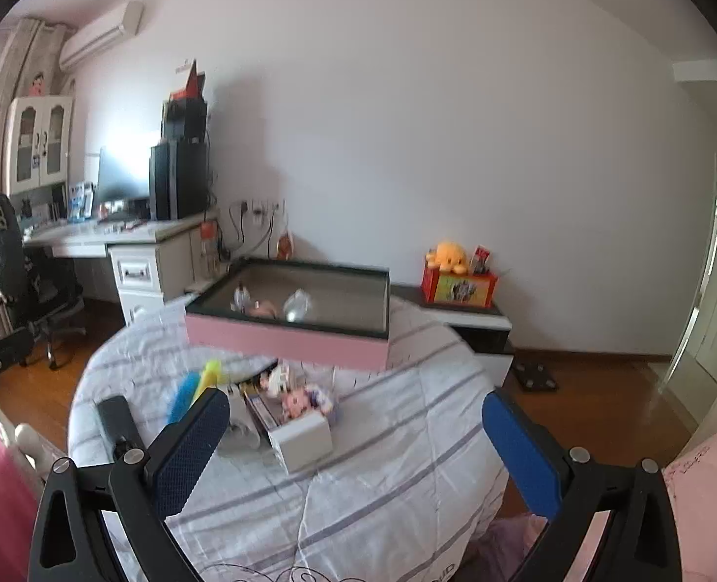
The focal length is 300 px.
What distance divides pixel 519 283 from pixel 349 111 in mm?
1256

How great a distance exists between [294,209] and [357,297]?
100.9 centimetres

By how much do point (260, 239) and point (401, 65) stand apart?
3.743 feet

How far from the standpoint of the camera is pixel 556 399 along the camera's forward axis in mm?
1329

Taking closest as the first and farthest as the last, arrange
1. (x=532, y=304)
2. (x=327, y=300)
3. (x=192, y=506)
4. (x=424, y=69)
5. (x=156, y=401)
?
(x=192, y=506) < (x=156, y=401) < (x=327, y=300) < (x=424, y=69) < (x=532, y=304)

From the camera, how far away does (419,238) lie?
4.788 ft

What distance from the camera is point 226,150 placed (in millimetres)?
1327

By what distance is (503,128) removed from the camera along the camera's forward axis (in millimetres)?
1238

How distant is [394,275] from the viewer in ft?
5.03

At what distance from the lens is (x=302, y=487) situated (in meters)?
0.20

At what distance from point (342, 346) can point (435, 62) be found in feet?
4.86

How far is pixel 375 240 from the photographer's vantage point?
147.4 cm

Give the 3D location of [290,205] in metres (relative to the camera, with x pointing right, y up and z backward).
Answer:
(-0.331, 0.425, -1.425)

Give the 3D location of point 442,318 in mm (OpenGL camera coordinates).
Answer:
(346, -110, -1222)

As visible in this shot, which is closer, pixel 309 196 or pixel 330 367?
pixel 330 367

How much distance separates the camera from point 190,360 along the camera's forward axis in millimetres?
342

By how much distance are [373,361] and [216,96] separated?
1596mm

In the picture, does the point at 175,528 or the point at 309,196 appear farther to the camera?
the point at 309,196

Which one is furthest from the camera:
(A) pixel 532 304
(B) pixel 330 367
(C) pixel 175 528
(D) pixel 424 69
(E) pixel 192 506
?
(A) pixel 532 304

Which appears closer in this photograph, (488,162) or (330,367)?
(330,367)

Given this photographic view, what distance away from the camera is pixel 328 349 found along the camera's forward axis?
36.2cm

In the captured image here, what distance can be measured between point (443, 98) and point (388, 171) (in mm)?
472

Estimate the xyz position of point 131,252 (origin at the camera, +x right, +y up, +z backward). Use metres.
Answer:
(-0.910, 0.168, -0.966)
